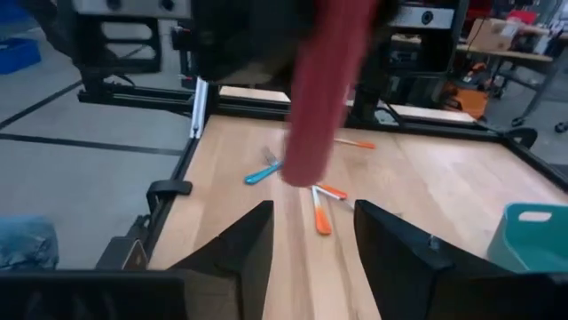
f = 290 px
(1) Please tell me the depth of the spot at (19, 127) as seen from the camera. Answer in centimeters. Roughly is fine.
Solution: 205 cm
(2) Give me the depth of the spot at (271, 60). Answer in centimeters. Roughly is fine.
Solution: 9 cm
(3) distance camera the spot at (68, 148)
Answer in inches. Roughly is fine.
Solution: 75 in
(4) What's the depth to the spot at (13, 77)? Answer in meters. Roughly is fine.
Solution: 2.72 m
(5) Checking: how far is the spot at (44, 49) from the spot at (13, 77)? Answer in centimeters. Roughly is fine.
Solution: 98 cm
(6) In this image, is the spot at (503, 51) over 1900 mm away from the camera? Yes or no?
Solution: Yes
